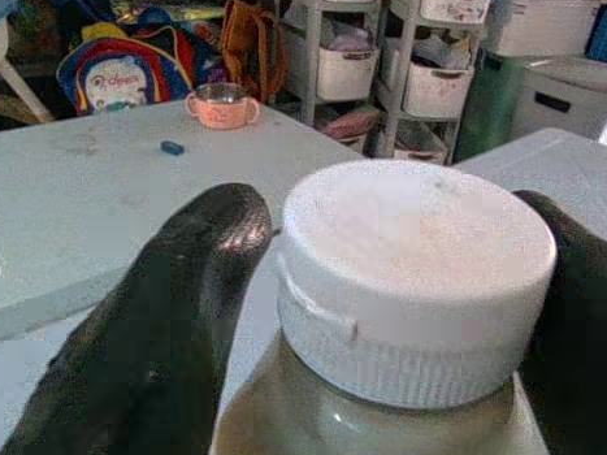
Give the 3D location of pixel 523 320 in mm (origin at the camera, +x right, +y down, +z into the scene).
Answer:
(28, 12, 67)

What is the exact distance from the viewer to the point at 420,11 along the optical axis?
4.270 ft

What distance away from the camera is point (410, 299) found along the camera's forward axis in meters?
0.061

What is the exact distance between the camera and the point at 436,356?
0.065 m

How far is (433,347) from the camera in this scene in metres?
0.064

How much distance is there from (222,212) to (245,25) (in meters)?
1.321

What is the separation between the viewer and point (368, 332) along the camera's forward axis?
0.064m

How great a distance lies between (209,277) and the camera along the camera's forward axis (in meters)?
0.068

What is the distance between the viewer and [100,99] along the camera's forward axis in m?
1.195

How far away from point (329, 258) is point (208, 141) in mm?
951

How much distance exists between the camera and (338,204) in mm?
82

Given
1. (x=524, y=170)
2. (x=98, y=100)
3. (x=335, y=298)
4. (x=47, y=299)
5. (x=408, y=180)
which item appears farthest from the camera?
(x=98, y=100)

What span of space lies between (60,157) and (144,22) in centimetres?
55.1

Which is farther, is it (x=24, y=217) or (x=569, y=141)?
(x=24, y=217)

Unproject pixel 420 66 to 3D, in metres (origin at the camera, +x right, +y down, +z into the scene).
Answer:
(0.314, -0.431, 1.371)

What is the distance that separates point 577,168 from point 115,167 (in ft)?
2.295

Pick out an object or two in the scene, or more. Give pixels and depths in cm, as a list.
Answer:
- small bottle (377, 403): 7.0 cm

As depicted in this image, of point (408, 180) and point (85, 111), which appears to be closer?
point (408, 180)
